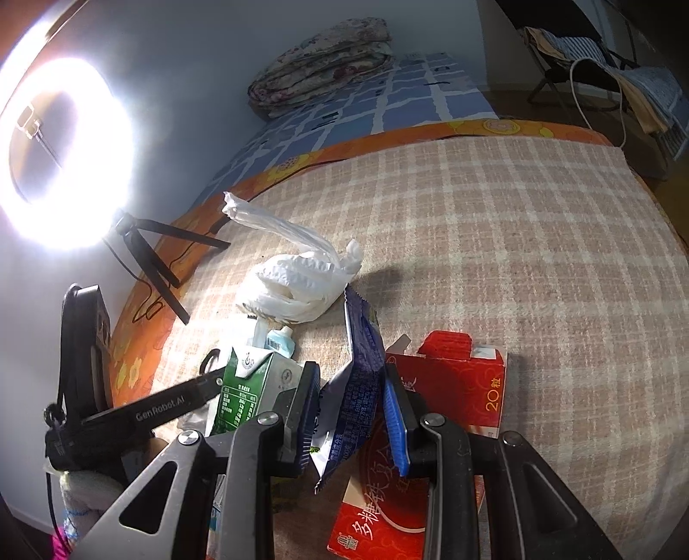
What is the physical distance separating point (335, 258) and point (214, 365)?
179mm

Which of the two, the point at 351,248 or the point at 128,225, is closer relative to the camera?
the point at 351,248

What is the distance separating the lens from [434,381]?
0.139m

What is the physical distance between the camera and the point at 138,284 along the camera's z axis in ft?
2.022

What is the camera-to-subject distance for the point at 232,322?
279 millimetres

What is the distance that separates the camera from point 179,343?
0.313 m

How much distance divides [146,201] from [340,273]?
0.903m

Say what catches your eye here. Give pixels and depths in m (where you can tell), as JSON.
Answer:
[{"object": "ring light", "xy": [64, 155]}, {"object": "blue snack wrapper", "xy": [359, 379], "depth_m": 0.115}, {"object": "red box", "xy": [452, 387], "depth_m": 0.133}, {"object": "white bag", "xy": [297, 284], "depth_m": 0.188}, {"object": "milk carton", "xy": [249, 387], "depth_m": 0.141}]

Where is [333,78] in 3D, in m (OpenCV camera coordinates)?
(-0.056, -1.004, 0.895)

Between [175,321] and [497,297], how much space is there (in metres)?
0.416

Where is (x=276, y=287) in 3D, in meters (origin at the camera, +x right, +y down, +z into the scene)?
(-0.052, -0.009, 0.192)

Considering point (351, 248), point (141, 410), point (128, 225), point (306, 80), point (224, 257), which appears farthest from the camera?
point (306, 80)

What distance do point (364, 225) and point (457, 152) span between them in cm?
16.1

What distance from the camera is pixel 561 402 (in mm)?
117

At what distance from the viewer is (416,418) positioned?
77mm

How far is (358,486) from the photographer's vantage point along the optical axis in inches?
4.83

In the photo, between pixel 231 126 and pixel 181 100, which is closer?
pixel 181 100

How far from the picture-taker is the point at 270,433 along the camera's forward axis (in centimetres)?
7.1
